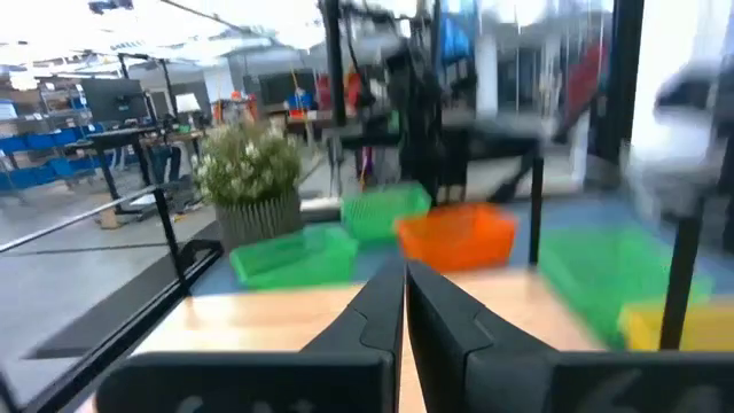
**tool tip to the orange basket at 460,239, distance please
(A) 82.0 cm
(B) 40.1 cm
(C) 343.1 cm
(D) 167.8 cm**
(B) 40.1 cm

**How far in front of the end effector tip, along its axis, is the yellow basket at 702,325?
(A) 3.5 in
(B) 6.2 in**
(B) 6.2 in

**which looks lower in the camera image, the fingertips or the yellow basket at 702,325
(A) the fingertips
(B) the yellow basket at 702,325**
(B) the yellow basket at 702,325

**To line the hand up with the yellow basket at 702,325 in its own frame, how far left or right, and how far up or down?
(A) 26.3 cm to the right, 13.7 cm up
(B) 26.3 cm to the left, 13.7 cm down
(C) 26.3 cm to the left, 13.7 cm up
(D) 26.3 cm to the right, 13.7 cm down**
(D) 26.3 cm to the right, 13.7 cm down

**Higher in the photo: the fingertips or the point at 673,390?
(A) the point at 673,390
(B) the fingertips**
(B) the fingertips

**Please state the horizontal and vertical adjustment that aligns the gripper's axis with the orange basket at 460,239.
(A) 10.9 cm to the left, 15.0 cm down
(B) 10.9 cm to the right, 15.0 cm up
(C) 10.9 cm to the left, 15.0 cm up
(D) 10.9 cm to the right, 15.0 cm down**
(D) 10.9 cm to the right, 15.0 cm down

